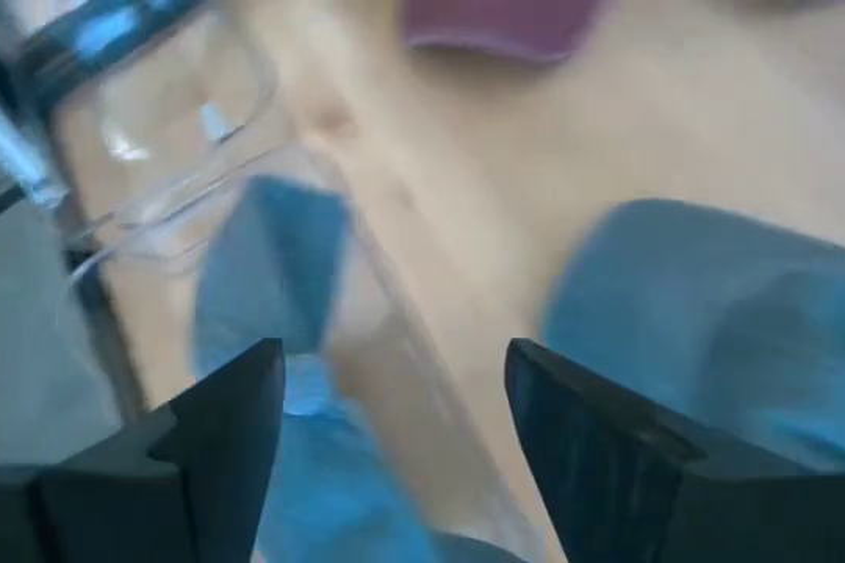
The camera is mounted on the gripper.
- Left or right of the gripper: the maroon hat? Answer in a sentence.
- The side of the gripper that the maroon hat is on is the right.
- Along the approach vector, what's the offset from the TCP to the maroon hat? I need it in millimeters. Answer in a sentence.
- The approach-axis offset between the TCP and the maroon hat is 276 mm.
